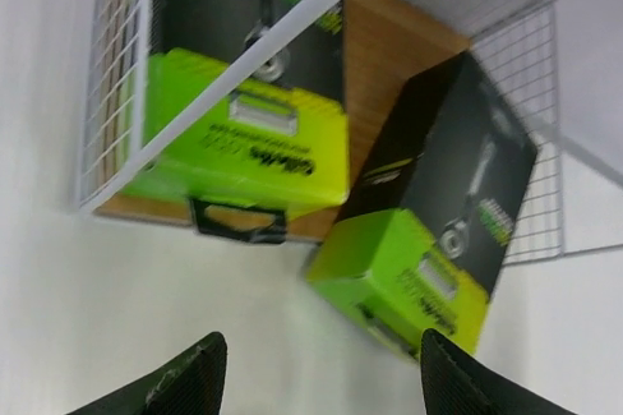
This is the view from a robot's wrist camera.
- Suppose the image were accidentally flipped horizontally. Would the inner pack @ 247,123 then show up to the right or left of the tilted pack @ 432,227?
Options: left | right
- right
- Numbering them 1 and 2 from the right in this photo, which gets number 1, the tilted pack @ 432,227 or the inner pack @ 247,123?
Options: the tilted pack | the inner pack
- the tilted pack
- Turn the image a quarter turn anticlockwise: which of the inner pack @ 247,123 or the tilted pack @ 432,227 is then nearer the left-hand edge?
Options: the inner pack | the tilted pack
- the inner pack
